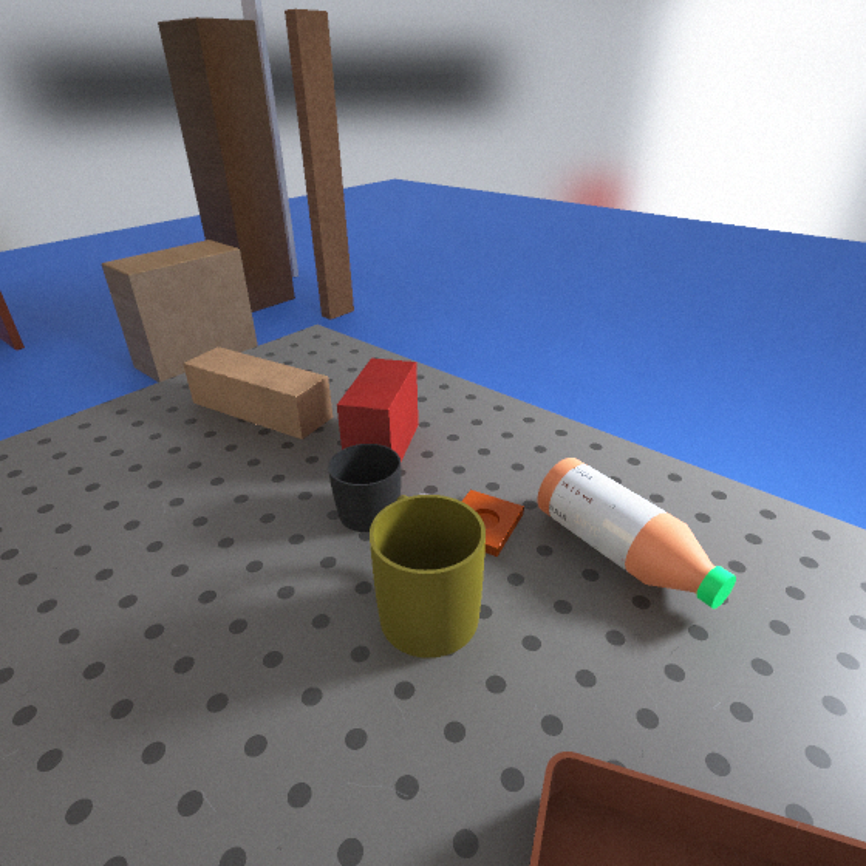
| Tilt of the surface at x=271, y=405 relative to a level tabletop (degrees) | 90 degrees |
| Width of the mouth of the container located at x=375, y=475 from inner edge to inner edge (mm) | 63 mm |
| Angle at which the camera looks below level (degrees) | 32 degrees |
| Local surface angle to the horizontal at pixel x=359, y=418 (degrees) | 90 degrees |
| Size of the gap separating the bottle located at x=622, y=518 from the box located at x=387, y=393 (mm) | 155 mm |
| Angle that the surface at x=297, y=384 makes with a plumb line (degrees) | 89 degrees |
